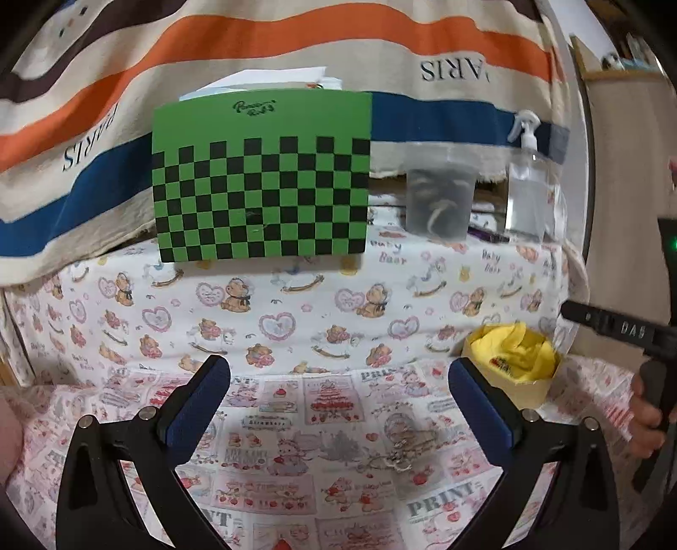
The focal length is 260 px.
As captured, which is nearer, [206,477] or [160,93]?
[206,477]

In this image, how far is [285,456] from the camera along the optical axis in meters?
0.173

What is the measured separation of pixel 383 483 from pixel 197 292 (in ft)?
0.761

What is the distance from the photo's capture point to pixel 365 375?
275mm

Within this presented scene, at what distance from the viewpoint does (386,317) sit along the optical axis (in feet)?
0.874

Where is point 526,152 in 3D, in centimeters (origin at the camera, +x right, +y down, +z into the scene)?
(28.4, -19.5, 27.6)

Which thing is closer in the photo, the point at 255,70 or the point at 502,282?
the point at 255,70

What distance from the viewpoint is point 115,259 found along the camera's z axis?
0.650 ft

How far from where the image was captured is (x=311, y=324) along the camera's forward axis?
25.7cm

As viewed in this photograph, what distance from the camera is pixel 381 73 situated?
0.237 metres

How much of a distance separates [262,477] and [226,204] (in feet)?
0.687

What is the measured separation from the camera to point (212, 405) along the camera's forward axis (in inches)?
3.37

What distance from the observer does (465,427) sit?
0.196 meters

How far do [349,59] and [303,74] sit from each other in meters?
0.104

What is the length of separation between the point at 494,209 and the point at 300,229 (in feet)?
1.182

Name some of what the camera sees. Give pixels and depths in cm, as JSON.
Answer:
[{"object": "frosted plastic tub", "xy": [440, 197], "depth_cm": 25.6}, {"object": "green checkered box", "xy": [260, 178], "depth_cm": 17.4}]

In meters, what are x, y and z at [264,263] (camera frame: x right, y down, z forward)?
(-0.064, -0.017, 0.224)

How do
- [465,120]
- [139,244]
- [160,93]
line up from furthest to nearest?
1. [465,120]
2. [139,244]
3. [160,93]
